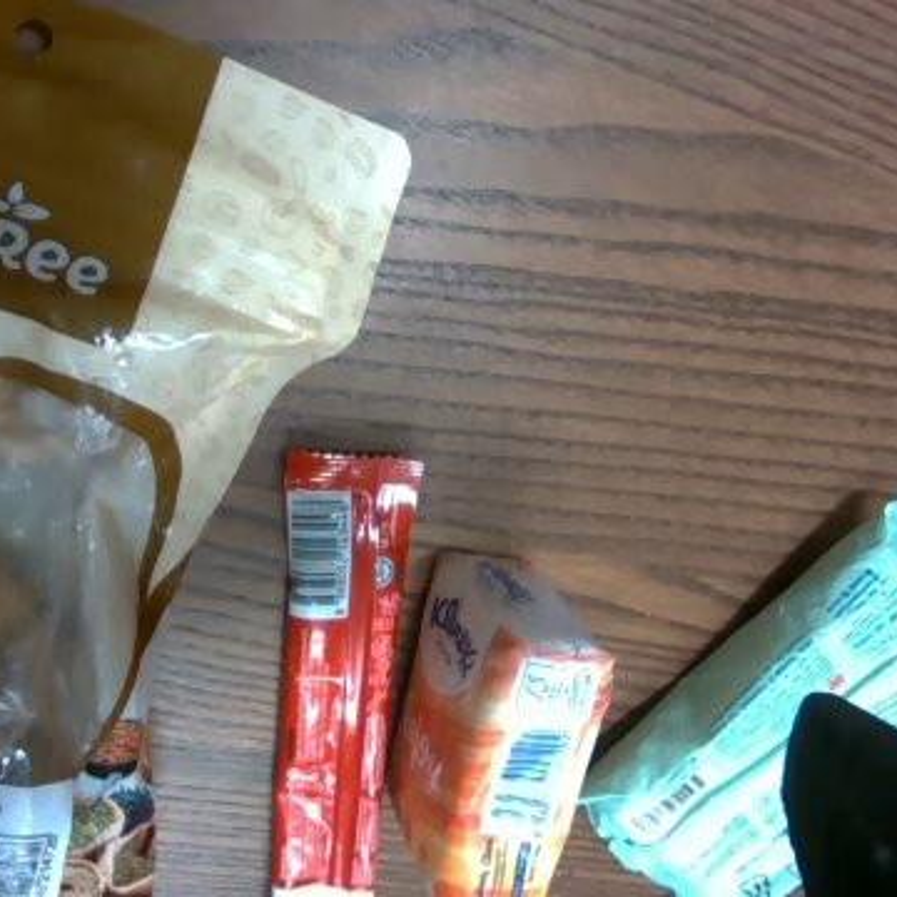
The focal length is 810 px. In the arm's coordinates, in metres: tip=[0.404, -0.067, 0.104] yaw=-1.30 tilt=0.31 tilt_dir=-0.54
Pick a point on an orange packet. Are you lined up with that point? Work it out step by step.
Orange packet: pixel (509, 688)
Where the gripper would land: (246, 482)
Offset right in the picture: about 0.049 m
Offset up in the picture: about -0.034 m
Picture right, in the arm's axes = (cos(yaw), sin(yaw)) = (cos(-1.30), sin(-1.30)) = (0.267, -0.964)
Picture up, in the arm's axes = (-sin(yaw), cos(yaw)) = (0.964, 0.267)
Move = offset right * picture right + offset up * picture up = 0.049 * (0.267, -0.964) + (-0.034) * (0.964, 0.267) = (-0.020, -0.056) m
Goal = tip + move = (0.404, -0.067) + (-0.020, -0.056) = (0.384, -0.123) m
Length of the move = sqrt((-0.020)^2 + (-0.056)^2) = 0.059 m
Lined up (within 0.02 m)? 0.059 >= 0.02, so no
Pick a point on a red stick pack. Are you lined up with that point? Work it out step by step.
Red stick pack: pixel (347, 494)
Where the gripper would land: (246, 482)
Offset right in the picture: about 0.023 m
Offset up in the picture: about -0.002 m
Picture right, in the arm's axes = (cos(yaw), sin(yaw)) = (cos(-1.30), sin(-1.30)) = (0.267, -0.964)
Picture up, in the arm's axes = (-sin(yaw), cos(yaw)) = (0.964, 0.267)
Move = offset right * picture right + offset up * picture up = 0.023 * (0.267, -0.964) + (-0.002) * (0.964, 0.267) = (0.004, -0.023) m
Goal = tip + move = (0.404, -0.067) + (0.004, -0.023) = (0.408, -0.090) m
Length of the move = sqrt(0.004^2 + (-0.023)^2) = 0.023 m
Lined up (within 0.02 m)? 0.023 >= 0.02, so no
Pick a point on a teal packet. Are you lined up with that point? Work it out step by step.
Teal packet: pixel (868, 636)
Where the gripper would land: (246, 482)
Offset right in the picture: about 0.169 m
Offset up in the picture: about -0.047 m
Picture right, in the arm's axes = (cos(yaw), sin(yaw)) = (cos(-1.30), sin(-1.30)) = (0.267, -0.964)
Picture up, in the arm's axes = (-sin(yaw), cos(yaw)) = (0.964, 0.267)
Move = offset right * picture right + offset up * picture up = 0.169 * (0.267, -0.964) + (-0.047) * (0.964, 0.267) = (0.000, -0.175) m
Goal = tip + move = (0.404, -0.067) + (0.000, -0.175) = (0.404, -0.242) m
Length of the move = sqrt(0.000^2 + (-0.175)^2) = 0.175 m
Lined up (within 0.02 m)? 0.175 >= 0.02, so no
